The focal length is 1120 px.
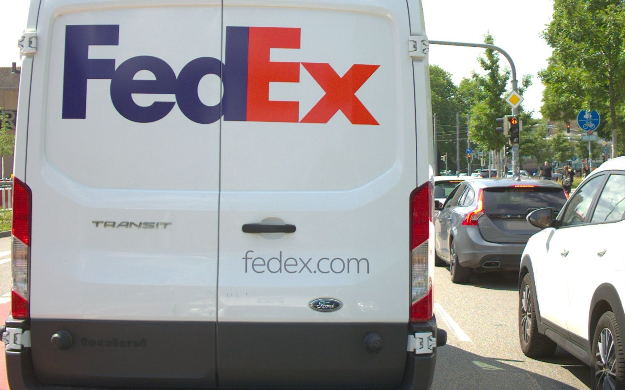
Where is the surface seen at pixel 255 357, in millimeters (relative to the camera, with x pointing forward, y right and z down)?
(4833, -238, 718)

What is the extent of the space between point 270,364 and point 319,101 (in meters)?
1.17

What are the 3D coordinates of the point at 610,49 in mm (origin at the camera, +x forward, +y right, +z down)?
(20149, 5416, -2547)

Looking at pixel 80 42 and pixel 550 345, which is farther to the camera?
pixel 550 345

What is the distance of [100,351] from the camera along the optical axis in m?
4.91

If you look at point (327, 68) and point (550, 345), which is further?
point (550, 345)

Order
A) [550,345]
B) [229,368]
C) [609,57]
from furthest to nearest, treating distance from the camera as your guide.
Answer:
[609,57] → [550,345] → [229,368]

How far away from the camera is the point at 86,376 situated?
15.9ft

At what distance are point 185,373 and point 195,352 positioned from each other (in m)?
0.10

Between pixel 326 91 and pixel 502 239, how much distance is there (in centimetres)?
1004

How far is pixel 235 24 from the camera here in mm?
4947

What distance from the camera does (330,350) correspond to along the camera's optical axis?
4868 mm

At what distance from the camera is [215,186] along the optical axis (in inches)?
194

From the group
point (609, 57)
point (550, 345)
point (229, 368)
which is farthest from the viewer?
point (609, 57)

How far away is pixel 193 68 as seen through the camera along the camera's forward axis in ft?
16.4

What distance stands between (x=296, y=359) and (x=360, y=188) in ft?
2.63

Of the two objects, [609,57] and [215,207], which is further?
[609,57]

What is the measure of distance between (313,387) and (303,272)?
499mm

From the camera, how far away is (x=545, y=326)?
8945mm

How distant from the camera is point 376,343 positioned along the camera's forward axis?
16.2ft

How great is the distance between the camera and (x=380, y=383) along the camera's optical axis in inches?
191

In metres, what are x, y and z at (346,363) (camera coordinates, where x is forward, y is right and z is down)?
(4.84, 0.16, 0.75)

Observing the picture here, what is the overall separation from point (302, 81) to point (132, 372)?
1.49 m
